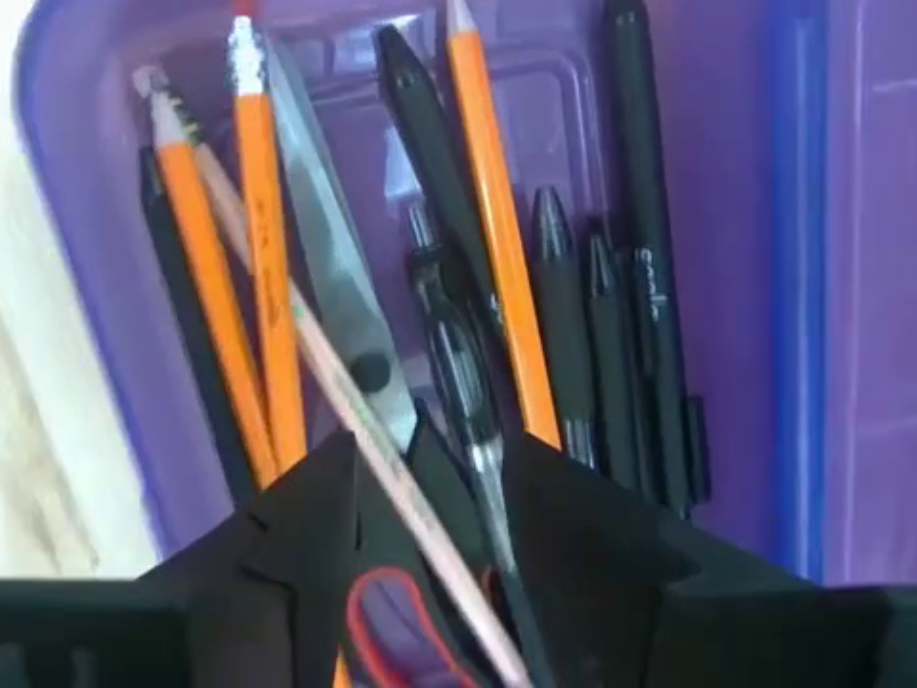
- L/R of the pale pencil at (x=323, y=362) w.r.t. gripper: Left
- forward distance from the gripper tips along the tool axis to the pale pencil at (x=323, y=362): 40 mm
